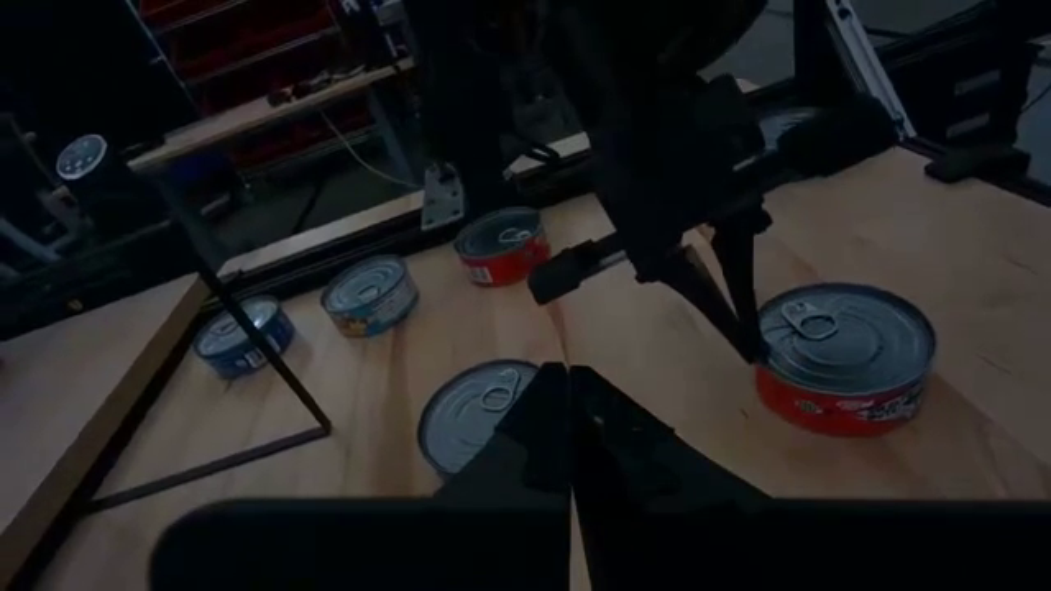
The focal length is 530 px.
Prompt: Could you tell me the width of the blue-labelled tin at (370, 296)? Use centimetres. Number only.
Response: 7.7

